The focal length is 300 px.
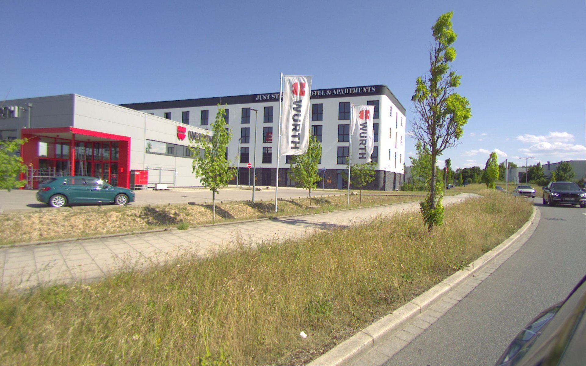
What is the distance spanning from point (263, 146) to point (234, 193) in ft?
75.5

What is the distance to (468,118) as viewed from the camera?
745 centimetres

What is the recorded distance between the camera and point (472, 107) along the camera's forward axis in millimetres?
7488

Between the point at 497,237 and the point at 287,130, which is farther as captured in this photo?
the point at 287,130

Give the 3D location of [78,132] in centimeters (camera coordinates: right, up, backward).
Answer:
(-1464, 314, -2103)

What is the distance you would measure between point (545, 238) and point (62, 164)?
3416 cm

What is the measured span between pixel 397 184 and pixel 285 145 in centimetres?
4014

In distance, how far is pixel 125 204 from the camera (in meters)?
15.9

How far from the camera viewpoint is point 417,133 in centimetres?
779

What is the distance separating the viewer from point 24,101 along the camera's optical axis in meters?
23.2

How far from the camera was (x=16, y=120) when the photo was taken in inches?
926

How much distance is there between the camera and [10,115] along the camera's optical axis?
77.5ft

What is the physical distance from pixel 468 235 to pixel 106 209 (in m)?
14.3

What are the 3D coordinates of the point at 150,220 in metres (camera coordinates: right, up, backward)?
(-6.47, -1.85, -14.10)

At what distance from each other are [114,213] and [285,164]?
1375 inches

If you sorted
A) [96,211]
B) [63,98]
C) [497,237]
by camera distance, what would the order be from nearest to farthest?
1. [497,237]
2. [96,211]
3. [63,98]

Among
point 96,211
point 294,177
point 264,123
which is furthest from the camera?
point 264,123

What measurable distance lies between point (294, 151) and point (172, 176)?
1941 cm

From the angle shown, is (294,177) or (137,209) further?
(294,177)

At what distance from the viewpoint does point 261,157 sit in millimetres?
49005

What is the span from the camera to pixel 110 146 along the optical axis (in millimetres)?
25574

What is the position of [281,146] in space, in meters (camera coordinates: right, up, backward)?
(-0.40, 1.61, -15.42)

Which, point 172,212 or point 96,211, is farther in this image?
point 172,212
